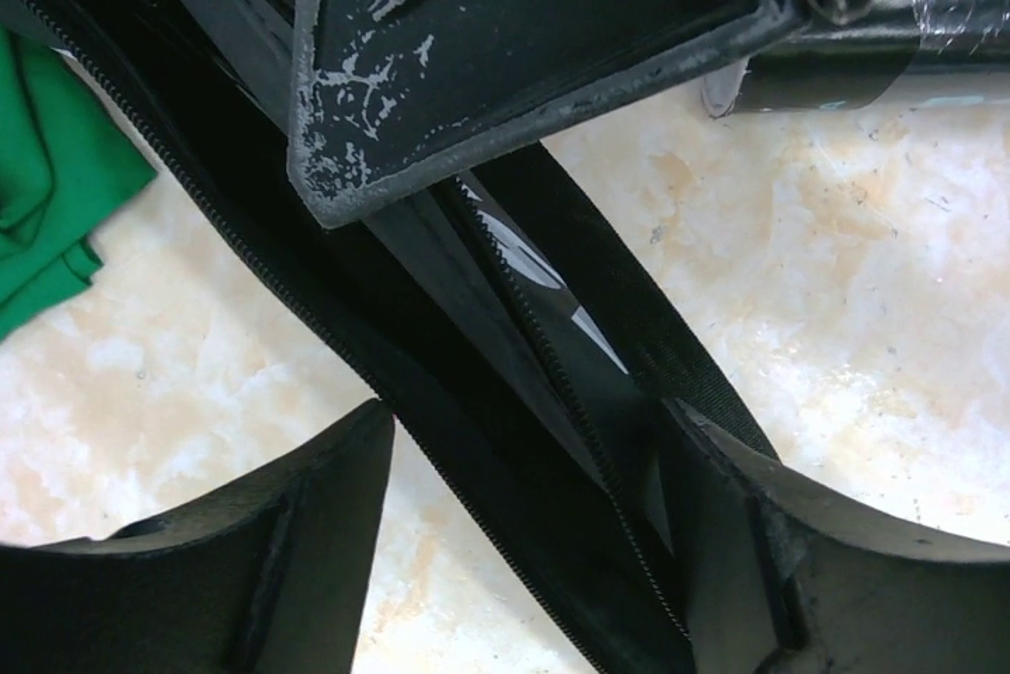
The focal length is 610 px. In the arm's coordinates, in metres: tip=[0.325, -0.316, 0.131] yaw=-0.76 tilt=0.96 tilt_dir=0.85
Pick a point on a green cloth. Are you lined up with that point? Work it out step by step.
Green cloth: at (31, 167)
Going straight down, the gripper lands at: (536, 406)
Gap right in the picture ≈ -0.209 m
Gap up in the picture ≈ 0.098 m
Picture right, in the arm's axes = (cos(yaw), sin(yaw)) = (cos(-0.76), sin(-0.76)) = (0.725, -0.689)
Picture up, in the arm's axes = (-sin(yaw), cos(yaw)) = (0.689, 0.725)
Move = gap right × picture right + gap up × picture up = -0.209 × (0.725, -0.689) + 0.098 × (0.689, 0.725) = (-0.084, 0.215) m
Target = tip + move = (0.325, -0.316) + (-0.084, 0.215) = (0.241, -0.101) m
Distance to move = √((-0.084)² + 0.215²) = 0.231 m
Lined up (within 0.02 m)? 0.231 ≥ 0.02, so no
